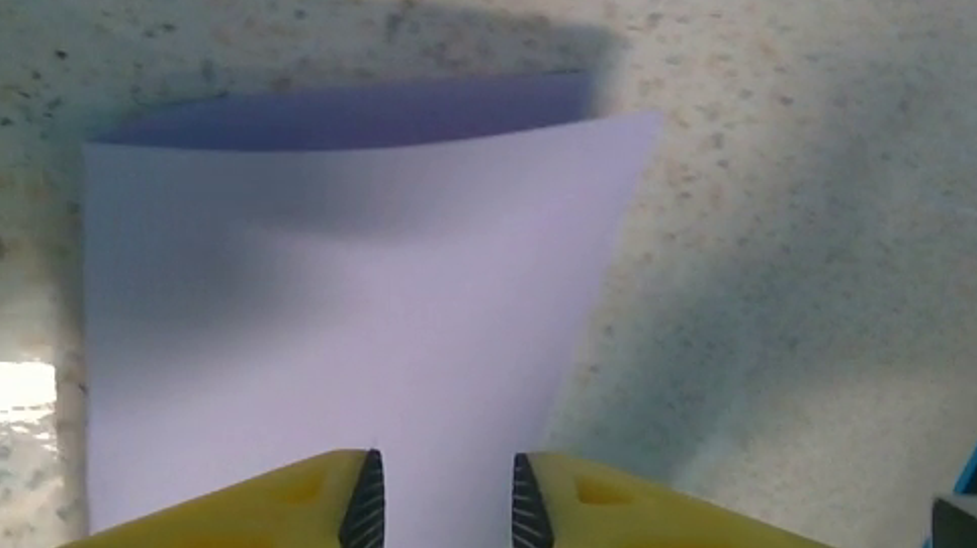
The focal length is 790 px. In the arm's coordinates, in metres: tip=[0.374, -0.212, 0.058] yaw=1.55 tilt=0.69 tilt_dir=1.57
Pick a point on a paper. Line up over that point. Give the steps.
Paper: at (336, 269)
Where the gripper would land: (267, 317)
Error right in the picture ≈ 0.013 m
Error up in the picture ≈ 0.004 m
Picture right, in the arm's axes = (cos(yaw), sin(yaw)) = (cos(1.55), sin(1.55)) = (0.021, 1.000)
Picture up, in the arm's axes = (-sin(yaw), cos(yaw)) = (-1.000, 0.021)
Move = error right × picture right + error up × picture up = 0.013 × (0.021, 1.000) + 0.004 × (-1.000, 0.021) = (-0.004, 0.013) m
Goal = tip + move = (0.374, -0.212) + (-0.004, 0.013) = (0.370, -0.199) m
Distance to move = √((-0.004)² + 0.013²) = 0.014 m
Lined up already (within 0.02 m)? 0.014 < 0.02, so yes
